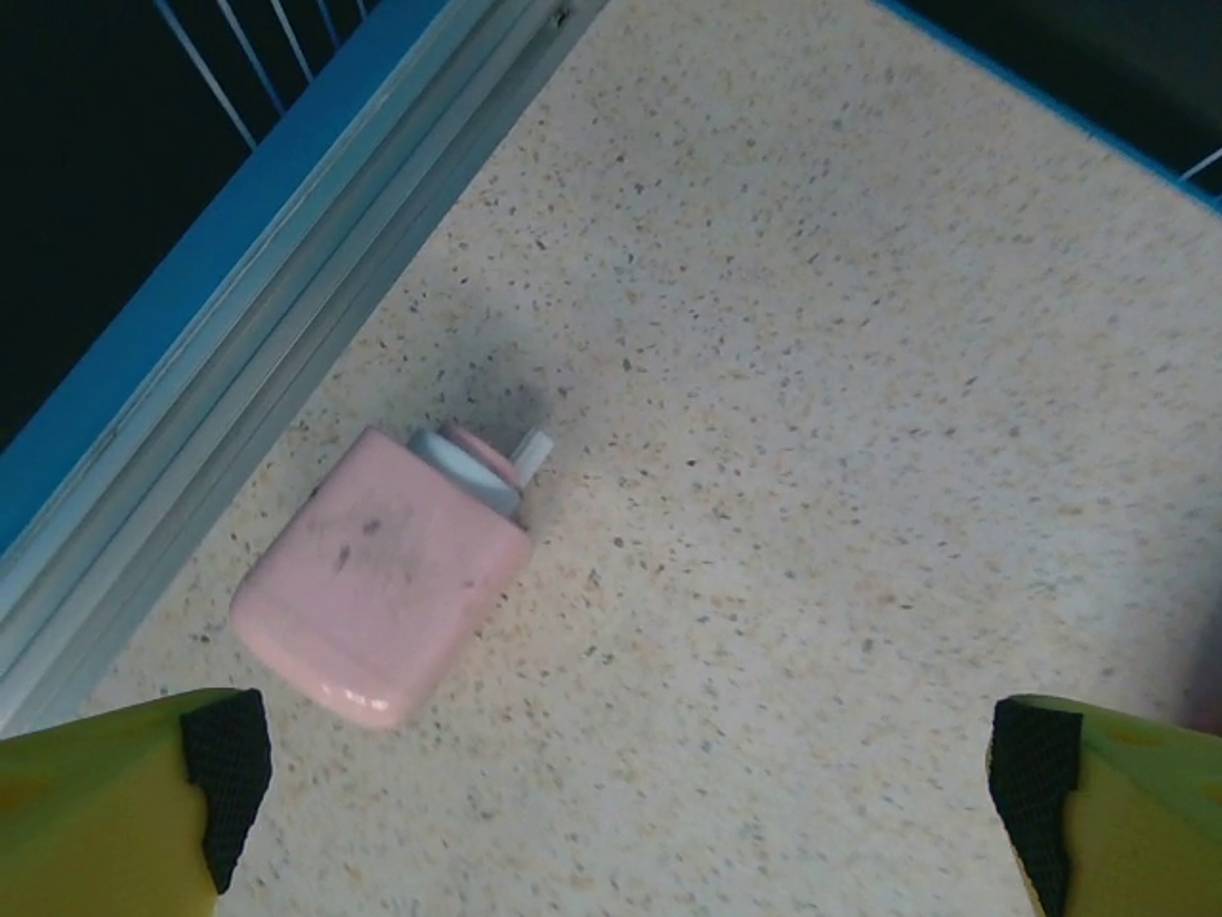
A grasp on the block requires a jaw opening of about 5.2 cm.
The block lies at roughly 18.2 cm from the camera.
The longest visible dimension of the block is 7.6 cm.
